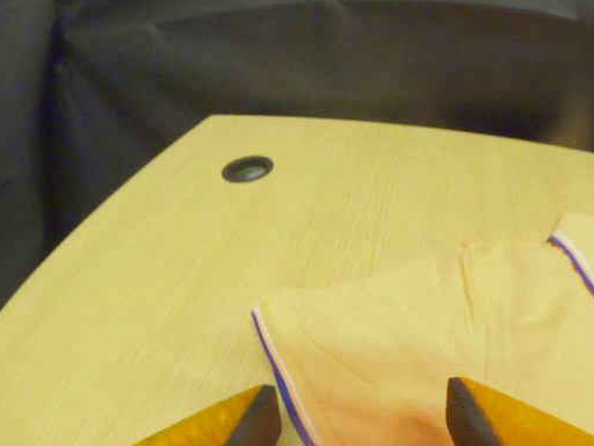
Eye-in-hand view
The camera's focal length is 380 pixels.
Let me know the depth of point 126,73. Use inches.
Its depth is about 22.6 in.
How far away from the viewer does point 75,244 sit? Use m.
Point 75,244 sits about 0.327 m away.
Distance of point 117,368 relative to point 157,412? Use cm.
About 4.8 cm apart.
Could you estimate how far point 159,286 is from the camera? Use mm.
The depth is 268 mm.
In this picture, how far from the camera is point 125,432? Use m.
About 0.162 m.
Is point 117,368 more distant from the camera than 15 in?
No
